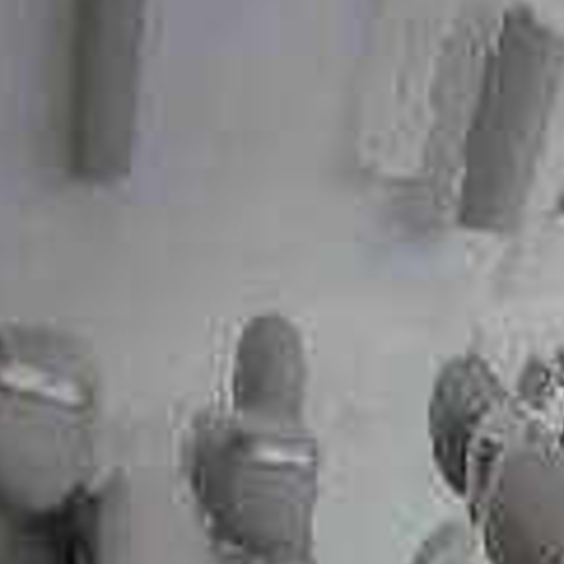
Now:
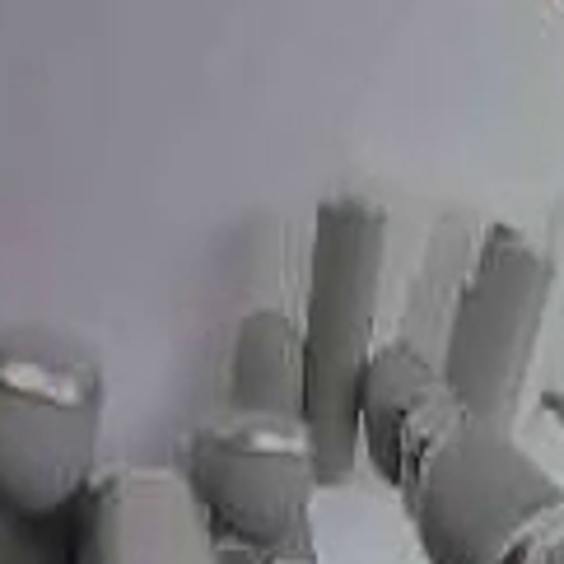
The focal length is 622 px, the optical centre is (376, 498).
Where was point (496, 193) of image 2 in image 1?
out of view
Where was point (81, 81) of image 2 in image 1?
out of view
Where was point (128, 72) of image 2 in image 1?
out of view
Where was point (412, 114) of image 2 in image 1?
out of view
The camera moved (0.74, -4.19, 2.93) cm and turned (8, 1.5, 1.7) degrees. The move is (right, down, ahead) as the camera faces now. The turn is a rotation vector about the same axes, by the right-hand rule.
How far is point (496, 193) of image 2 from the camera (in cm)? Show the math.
Match in image 1: out of view, so can't triangulate
Depth by eye ≈ 19.4 cm
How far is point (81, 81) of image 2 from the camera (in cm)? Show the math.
Match in image 1: out of view, so can't triangulate
Depth by eye ≈ 9.0 cm
